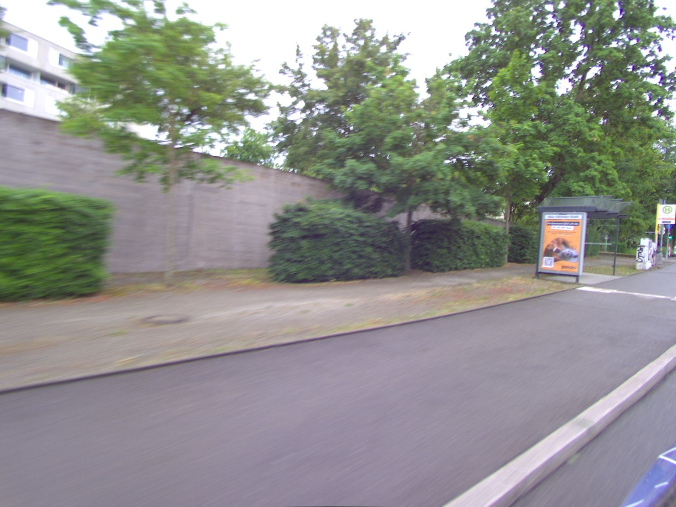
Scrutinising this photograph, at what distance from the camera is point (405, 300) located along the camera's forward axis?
8.96 meters

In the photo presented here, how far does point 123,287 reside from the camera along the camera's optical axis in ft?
28.5

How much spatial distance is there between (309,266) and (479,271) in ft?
25.3

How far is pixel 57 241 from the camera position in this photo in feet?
23.3

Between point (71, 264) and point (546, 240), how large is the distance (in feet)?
45.8

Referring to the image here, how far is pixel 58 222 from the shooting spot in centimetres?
706

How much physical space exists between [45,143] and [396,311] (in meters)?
9.19

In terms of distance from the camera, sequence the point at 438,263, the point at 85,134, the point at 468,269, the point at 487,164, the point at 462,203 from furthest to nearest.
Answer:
the point at 468,269, the point at 438,263, the point at 487,164, the point at 462,203, the point at 85,134

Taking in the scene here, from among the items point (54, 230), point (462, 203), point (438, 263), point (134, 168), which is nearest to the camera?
point (54, 230)

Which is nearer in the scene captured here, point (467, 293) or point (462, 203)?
point (467, 293)

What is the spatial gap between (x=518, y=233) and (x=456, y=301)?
38.7ft

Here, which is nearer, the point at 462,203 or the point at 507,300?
the point at 507,300

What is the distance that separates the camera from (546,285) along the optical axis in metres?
12.2

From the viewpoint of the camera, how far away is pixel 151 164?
31.5 ft

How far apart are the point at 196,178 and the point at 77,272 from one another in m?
5.59

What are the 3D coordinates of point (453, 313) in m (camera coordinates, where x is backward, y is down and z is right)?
(-7.93, 1.08, 2.19)

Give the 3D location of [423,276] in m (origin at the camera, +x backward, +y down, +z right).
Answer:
(-13.17, 0.71, 2.69)

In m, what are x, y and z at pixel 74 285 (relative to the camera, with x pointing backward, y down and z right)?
(-7.34, 0.54, -4.62)

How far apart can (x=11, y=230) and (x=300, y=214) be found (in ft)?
19.2

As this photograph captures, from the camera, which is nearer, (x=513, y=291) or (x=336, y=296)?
(x=336, y=296)

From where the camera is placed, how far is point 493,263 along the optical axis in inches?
691

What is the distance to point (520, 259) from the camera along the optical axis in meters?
20.2

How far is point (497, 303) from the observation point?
357 inches
